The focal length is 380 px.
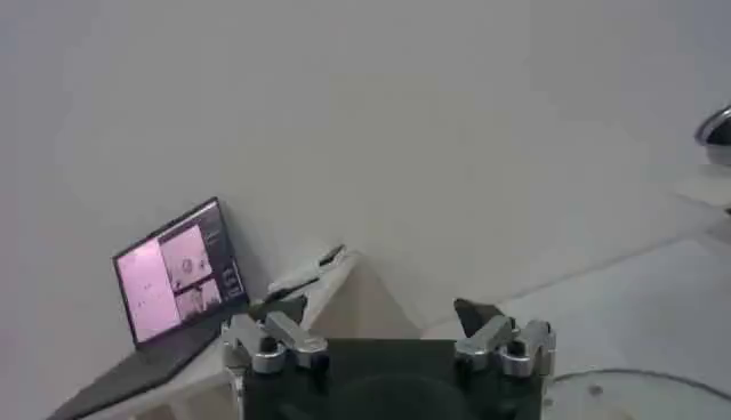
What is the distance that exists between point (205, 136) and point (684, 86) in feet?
2.861

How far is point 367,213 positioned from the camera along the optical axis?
2.495ft

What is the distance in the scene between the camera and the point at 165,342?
2.663 feet

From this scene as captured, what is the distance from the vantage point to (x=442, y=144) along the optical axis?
0.690 metres

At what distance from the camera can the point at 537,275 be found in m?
0.699

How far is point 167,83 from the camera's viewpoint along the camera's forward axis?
813 mm

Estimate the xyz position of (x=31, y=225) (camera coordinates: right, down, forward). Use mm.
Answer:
(-906, 41, 1022)

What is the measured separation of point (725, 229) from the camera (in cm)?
36.0

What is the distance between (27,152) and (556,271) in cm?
127.7

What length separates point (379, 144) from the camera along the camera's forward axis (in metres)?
0.721

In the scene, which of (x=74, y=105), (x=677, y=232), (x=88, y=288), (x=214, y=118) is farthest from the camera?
(x=88, y=288)

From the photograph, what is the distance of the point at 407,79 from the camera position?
2.230 feet

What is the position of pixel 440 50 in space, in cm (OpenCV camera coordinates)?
(13.5, -27.8, 65.4)

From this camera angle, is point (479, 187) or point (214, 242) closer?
point (479, 187)

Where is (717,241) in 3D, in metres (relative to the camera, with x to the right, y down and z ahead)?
(0.339, 0.030, 0.358)

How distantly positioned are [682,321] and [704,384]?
11.1 centimetres

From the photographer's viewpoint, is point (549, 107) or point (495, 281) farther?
point (495, 281)

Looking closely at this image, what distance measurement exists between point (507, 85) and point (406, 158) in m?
0.214

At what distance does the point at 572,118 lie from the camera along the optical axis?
623mm

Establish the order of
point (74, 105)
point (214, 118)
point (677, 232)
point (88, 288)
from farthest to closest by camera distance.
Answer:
point (88, 288), point (74, 105), point (214, 118), point (677, 232)

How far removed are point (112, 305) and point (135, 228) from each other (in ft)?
0.816

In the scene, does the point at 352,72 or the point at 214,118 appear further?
the point at 214,118

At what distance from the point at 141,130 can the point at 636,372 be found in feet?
3.274
